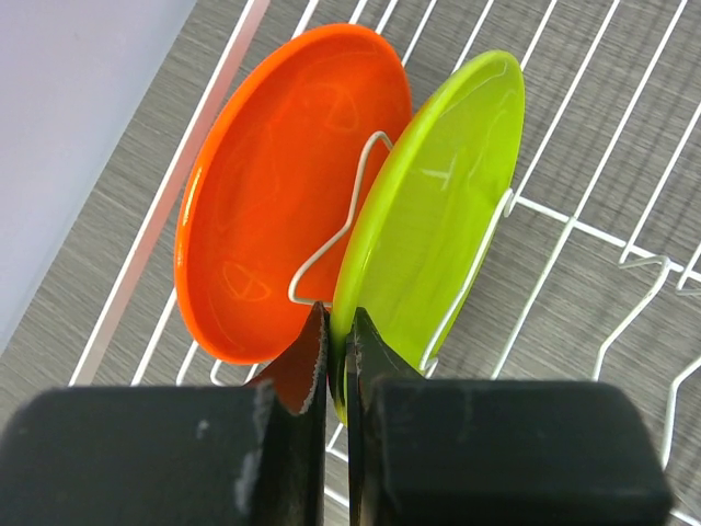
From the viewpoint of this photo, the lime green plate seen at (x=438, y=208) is 185 mm away.
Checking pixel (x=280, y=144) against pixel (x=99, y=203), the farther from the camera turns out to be pixel (x=99, y=203).
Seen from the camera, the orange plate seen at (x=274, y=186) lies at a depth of 165 mm.
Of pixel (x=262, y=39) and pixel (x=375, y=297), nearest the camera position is pixel (x=375, y=297).
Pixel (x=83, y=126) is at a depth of 289 mm.
